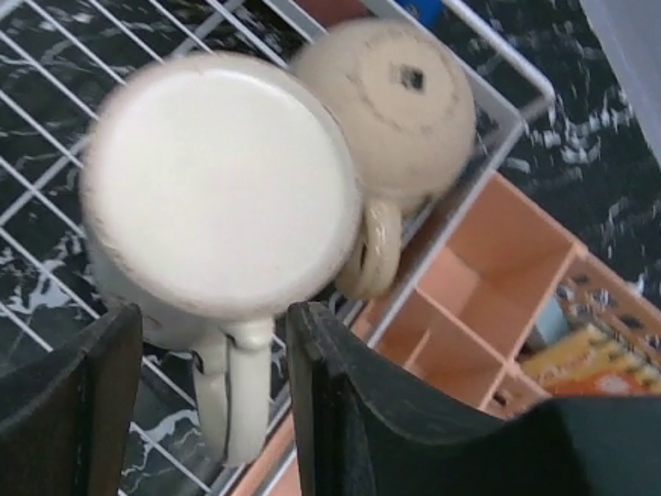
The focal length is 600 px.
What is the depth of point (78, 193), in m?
0.357
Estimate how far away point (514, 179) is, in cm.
42.9
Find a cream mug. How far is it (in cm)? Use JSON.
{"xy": [222, 197], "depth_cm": 20.8}
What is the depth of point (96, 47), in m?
0.383
